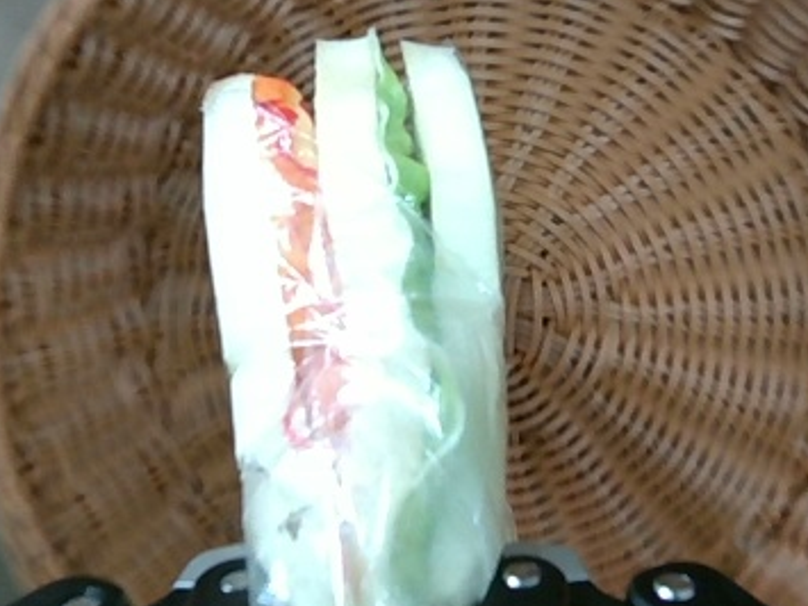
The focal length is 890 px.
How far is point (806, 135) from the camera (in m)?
0.263
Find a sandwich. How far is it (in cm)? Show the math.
Location: (353, 340)
Edge pixels: (230, 391), (504, 362)
Size in the image = √((504 − 230)² + (391 − 362)²) = 276 px
Actual size ≈ 4.4 cm
Distance from the camera = focal length × actual size / size in the image = 890 × 4.4 / 276 = 14.2 cm
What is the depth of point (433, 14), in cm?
27.4
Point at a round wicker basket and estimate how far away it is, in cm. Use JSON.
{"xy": [761, 190], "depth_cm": 26.4}
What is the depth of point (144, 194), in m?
0.284
